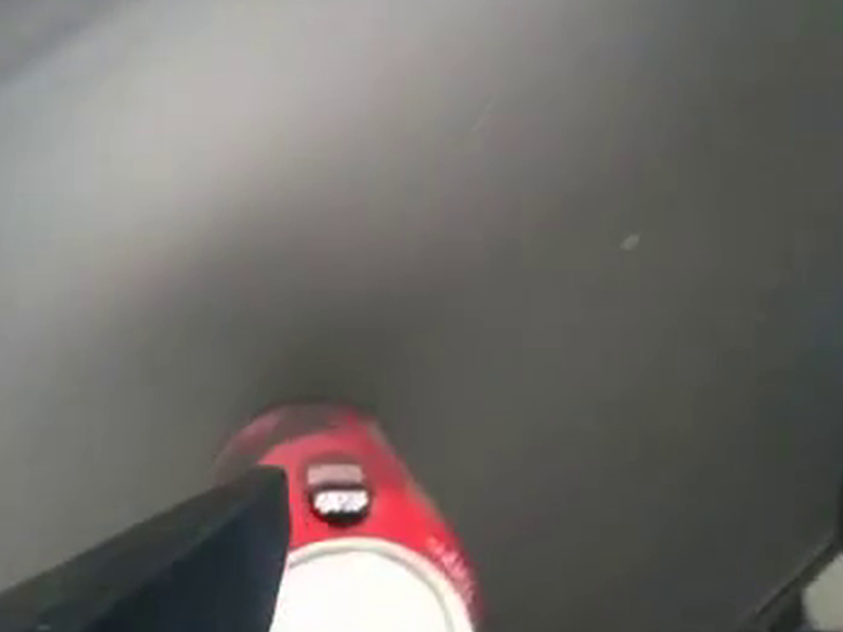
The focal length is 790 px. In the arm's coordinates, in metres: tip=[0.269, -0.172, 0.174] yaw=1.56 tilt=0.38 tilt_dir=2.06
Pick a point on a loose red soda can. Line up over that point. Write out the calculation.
Loose red soda can: pixel (343, 625)
Where the gripper would land: (354, 344)
Error right in the image ≈ -0.025 m
Error up in the image ≈ -0.037 m
Image right, in the arm's axes = (cos(yaw), sin(yaw)) = (cos(1.56), sin(1.56)) = (0.011, 1.000)
Image up, in the arm's axes = (-sin(yaw), cos(yaw)) = (-1.000, 0.011)
Move = error right × image right + error up × image up = -0.025 × (0.011, 1.000) + (-0.037) × (-1.000, 0.011) = (0.037, -0.025) m
Goal = tip + move = (0.269, -0.172) + (0.037, -0.025) = (0.306, -0.197) m
Length of the move = √(0.037² + (-0.025)²) = 0.045 m
Lined up before the move (within 0.02 m)? 0.045 ≥ 0.02, so no
